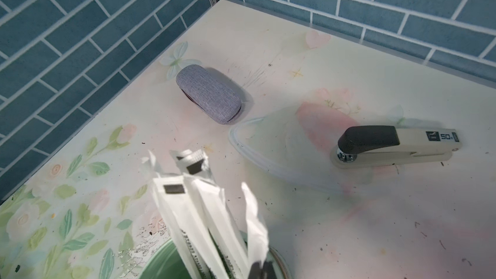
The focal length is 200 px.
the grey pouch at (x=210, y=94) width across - 5.7 centimeters.
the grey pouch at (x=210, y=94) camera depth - 36.1 centimeters.
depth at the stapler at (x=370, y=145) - 24.6 centimeters.
